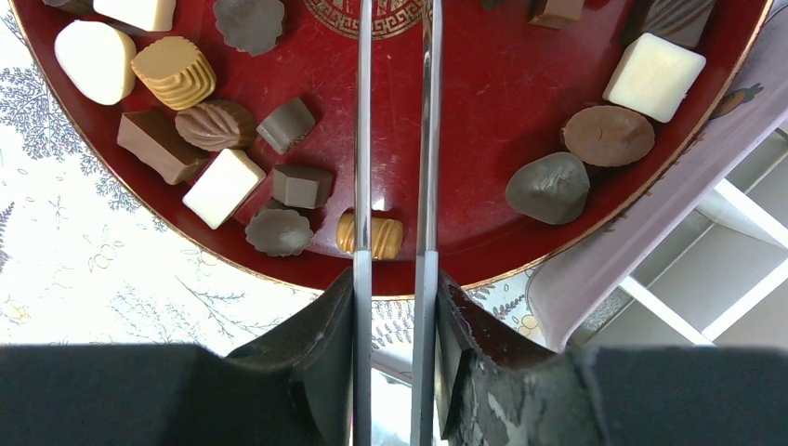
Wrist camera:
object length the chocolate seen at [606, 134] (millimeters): 38
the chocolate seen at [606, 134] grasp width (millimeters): 24
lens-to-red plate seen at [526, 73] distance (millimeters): 176
